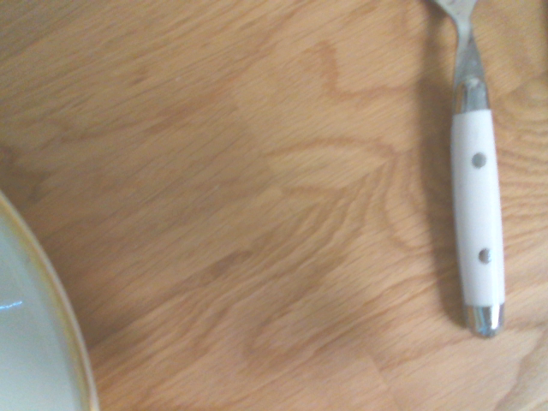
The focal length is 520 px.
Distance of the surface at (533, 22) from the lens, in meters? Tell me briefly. The surface at (533, 22) is at a depth of 0.194 m.
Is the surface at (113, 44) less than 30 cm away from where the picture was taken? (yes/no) Yes
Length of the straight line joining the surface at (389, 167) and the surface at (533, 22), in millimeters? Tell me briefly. The distance of the surface at (389, 167) from the surface at (533, 22) is about 77 mm.
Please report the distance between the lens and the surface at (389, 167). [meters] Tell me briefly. The surface at (389, 167) appears at a camera distance of 0.188 m.
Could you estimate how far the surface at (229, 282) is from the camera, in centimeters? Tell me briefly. Measured from the camera, the surface at (229, 282) is 18.6 cm away.
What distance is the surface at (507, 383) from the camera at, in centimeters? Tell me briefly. The surface at (507, 383) appears at a camera distance of 19.0 cm.
